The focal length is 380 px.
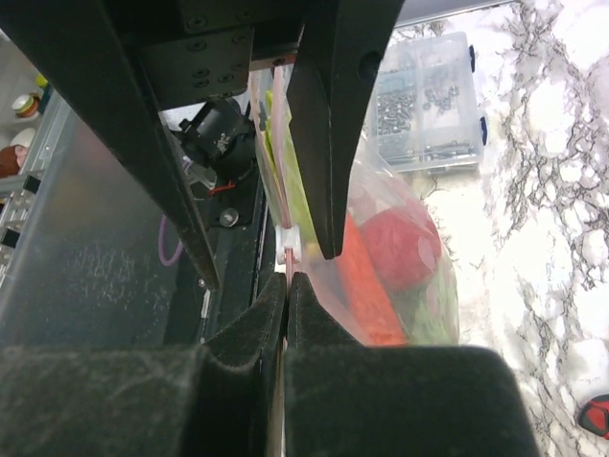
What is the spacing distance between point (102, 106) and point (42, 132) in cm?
92.8

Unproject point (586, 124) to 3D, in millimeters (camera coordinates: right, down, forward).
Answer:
(337, -124, 443)

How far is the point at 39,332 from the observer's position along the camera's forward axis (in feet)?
1.972

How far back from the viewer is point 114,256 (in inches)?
24.06

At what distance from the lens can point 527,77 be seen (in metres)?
0.493

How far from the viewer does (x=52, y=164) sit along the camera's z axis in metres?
0.771

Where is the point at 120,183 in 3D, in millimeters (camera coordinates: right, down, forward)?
(-331, -80, 676)

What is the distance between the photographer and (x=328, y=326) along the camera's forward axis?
0.089 m

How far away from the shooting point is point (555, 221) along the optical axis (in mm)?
412

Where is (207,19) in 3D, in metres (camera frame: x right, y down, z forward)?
(-0.025, -0.055, 0.098)

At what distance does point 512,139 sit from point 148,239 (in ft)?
1.780

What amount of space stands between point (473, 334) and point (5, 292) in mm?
764

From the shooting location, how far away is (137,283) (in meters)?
0.572

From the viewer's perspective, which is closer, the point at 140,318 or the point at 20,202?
the point at 140,318

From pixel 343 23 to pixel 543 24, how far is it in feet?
1.894

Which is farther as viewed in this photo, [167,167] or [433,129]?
[433,129]

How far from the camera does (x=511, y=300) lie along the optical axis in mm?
396

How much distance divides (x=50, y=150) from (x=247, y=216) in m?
0.536

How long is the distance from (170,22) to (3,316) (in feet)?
2.504

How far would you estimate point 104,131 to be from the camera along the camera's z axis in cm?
9.6

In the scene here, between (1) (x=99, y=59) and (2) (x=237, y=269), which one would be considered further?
(2) (x=237, y=269)

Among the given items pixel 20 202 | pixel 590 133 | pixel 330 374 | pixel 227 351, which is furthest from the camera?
pixel 20 202

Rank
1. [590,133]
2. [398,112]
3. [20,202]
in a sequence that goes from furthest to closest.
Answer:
[20,202] > [398,112] > [590,133]
